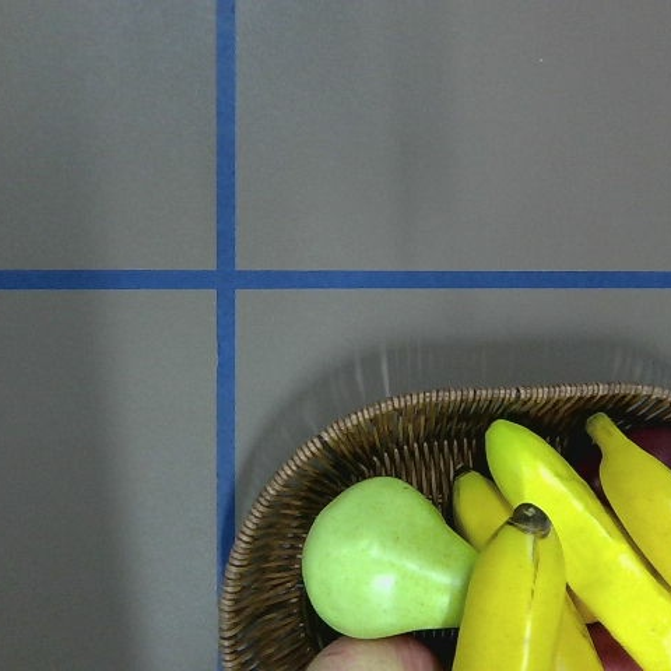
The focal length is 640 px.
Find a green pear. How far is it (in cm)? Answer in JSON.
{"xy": [386, 569], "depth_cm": 29.2}
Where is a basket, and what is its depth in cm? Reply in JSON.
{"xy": [414, 436], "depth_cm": 35.1}
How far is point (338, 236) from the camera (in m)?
0.351
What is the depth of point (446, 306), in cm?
36.3
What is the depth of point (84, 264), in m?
0.331
